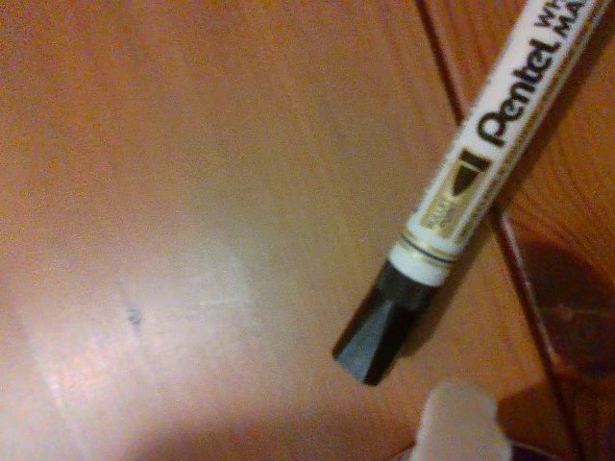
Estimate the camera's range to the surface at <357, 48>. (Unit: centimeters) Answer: 9.5
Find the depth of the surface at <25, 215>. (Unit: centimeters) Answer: 10.7
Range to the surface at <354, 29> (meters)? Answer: 0.095
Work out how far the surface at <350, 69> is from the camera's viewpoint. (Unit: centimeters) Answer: 9.5
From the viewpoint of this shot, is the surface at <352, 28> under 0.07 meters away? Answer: No
